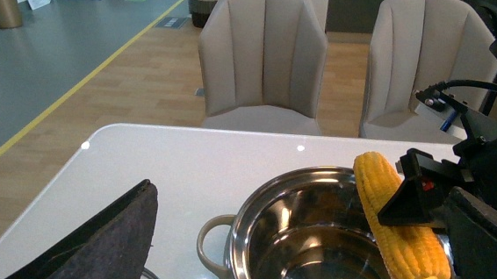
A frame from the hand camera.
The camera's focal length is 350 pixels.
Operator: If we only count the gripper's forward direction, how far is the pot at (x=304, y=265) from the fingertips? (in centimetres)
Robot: Approximately 21.0 centimetres
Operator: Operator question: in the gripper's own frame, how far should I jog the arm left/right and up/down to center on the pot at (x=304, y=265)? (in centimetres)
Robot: 3.8 centimetres right, 30.4 centimetres down
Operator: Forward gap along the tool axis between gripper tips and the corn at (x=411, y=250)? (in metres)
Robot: Approximately 0.105 metres
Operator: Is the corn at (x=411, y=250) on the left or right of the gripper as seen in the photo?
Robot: Right
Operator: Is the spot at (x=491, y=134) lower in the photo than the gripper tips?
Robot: No
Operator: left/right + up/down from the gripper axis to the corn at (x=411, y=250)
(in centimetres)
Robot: 10.3 centimetres right, 15.1 centimetres down
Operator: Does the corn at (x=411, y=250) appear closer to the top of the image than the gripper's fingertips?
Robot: No
